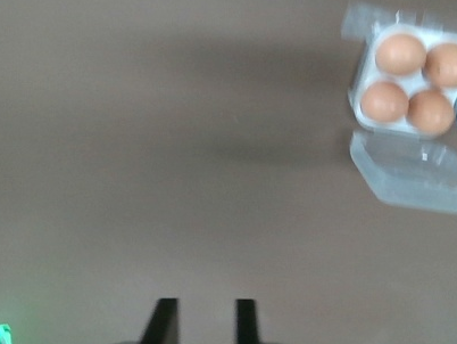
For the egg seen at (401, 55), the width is 44mm.
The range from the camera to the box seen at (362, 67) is 437mm.
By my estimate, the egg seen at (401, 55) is 390mm from the camera.
